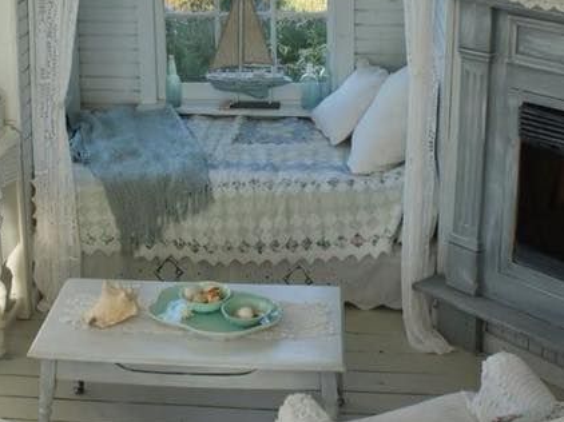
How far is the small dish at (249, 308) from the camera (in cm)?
428.5
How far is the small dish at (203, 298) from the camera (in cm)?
437.9
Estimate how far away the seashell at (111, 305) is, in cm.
434.0
